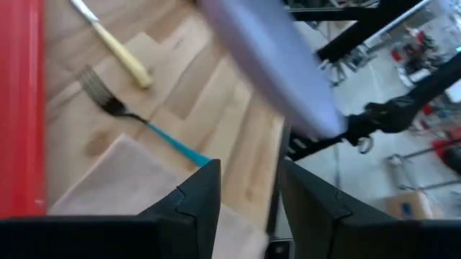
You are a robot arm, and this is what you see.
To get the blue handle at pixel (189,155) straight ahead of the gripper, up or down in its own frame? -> down
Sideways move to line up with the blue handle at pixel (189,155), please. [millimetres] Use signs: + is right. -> -69
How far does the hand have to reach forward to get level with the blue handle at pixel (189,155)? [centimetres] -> 19.3
